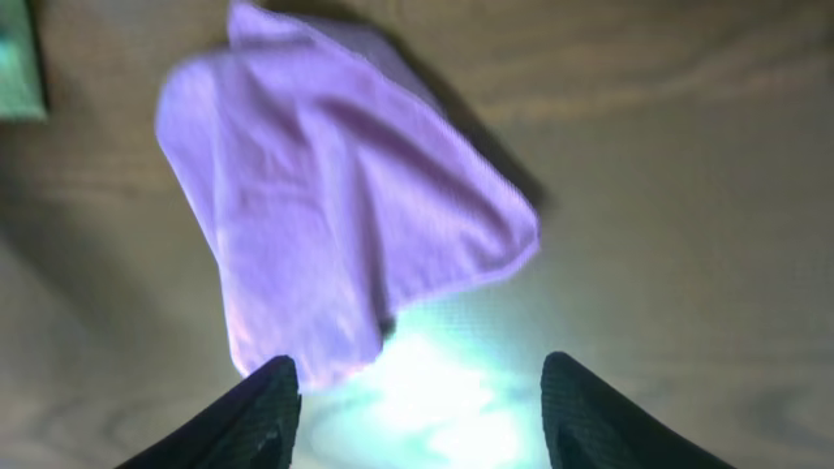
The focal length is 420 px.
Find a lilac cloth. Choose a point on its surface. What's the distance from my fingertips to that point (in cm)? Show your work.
Where the fingertips would meet: pixel (412, 387), depth ≈ 9.5 cm
Lilac cloth: pixel (362, 219), depth ≈ 30.5 cm
Forward = object depth - fingertip depth = 30.5 - 9.5 = 21.0 cm
Right of the fingertips ≈ -3.6 cm
Down from the fingertips ≈ -4.4 cm
Straight-line distance = sqrt(forward^2 + right^2 + down^2) = sqrt(21.0^2 + (-3.6)^2 + (-4.4)^2) = 21.8 cm
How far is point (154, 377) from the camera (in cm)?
38.0
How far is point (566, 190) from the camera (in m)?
0.27
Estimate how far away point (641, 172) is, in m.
0.26
